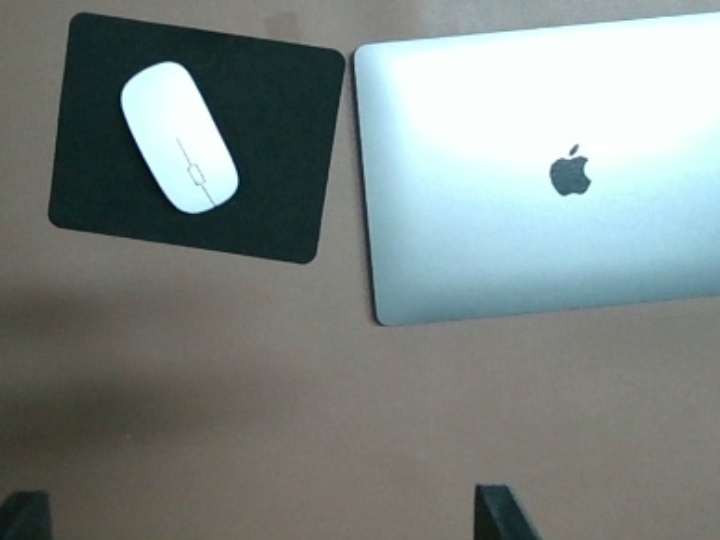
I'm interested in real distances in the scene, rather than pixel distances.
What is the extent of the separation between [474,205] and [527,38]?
12.8 cm

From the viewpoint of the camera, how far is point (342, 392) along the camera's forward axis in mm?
567

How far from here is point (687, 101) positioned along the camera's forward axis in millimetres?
543

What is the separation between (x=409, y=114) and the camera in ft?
1.74

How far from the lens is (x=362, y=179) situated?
0.54 metres

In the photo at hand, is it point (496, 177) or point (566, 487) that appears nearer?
point (496, 177)

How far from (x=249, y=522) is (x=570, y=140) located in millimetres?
388

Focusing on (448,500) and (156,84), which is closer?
(156,84)

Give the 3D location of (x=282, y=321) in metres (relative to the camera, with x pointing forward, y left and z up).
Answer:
(0.556, 0.060, -0.040)

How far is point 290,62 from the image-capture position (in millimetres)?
524

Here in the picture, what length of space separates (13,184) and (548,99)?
0.41 meters

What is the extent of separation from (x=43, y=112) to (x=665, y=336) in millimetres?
506

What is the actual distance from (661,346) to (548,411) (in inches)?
3.97

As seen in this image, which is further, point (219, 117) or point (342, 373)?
point (342, 373)

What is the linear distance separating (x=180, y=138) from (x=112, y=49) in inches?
3.50

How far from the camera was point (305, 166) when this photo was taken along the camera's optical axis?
53.7 centimetres

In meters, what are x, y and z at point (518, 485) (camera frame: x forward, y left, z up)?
(0.588, -0.125, -0.170)

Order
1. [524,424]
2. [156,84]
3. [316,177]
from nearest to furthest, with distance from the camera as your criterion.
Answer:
[156,84] < [316,177] < [524,424]

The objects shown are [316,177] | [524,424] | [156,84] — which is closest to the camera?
[156,84]

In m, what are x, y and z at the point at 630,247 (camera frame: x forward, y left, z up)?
(0.557, -0.203, 0.018)

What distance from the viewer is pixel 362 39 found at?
20.66 inches

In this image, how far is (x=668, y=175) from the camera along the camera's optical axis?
551mm

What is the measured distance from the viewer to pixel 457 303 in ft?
1.82
